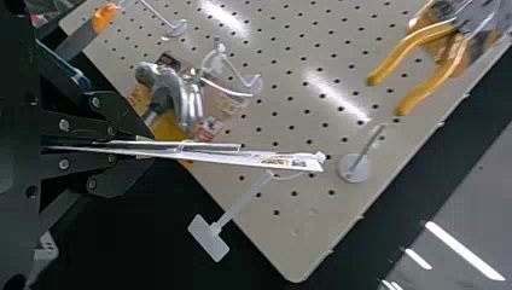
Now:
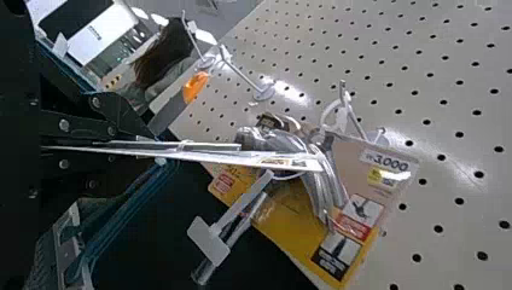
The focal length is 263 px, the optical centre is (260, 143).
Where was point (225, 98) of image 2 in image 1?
[140, 29]
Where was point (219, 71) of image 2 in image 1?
[135, 0]
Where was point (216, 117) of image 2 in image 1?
[131, 47]
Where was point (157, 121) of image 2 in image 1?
[68, 46]
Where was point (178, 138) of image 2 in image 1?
[94, 64]
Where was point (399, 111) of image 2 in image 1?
[274, 62]
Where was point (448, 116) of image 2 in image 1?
[302, 70]
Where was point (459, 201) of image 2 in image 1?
[291, 127]
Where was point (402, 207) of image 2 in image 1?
[259, 130]
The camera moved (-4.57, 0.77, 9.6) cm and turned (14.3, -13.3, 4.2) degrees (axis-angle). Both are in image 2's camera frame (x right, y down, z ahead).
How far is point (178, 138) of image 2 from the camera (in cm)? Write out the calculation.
Match in image 1: (94, 64)
Lens distortion: small
With the camera's turn undone = (94, 64) rotated by (-14.3, 13.3, -4.2) degrees = (171, 145)
Disparity in x = 171 − 178 = -7 px, too small to triangulate
Estimated depth ≈ 40.6 cm
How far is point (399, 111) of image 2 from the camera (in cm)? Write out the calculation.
Match in image 1: (274, 62)
Lens distortion: small
With the camera's turn undone = (274, 62) rotated by (-14.3, 13.3, -4.2) degrees = (332, 126)
Disparity in x = 332 − 399 = -67 px
Pixels from centre = 332 − 260 = 72 px
Depth = (focal length × move right − pixels from centre × move ahead) / disparity = (263 × (-4.57) − 72 × 9.6) / (-67) = (-1201.91 − 691.2) / (-67) = -1893.11 / (-67) = 28.3 cm
